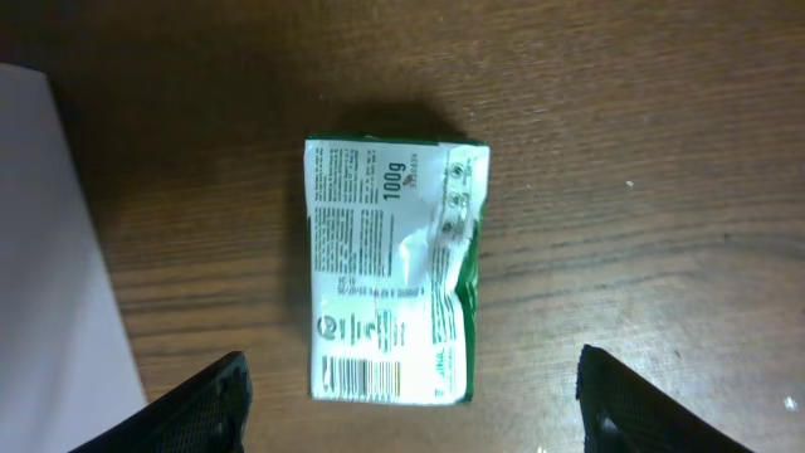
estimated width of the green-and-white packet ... 2.1 inches
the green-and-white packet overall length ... 3.3 inches
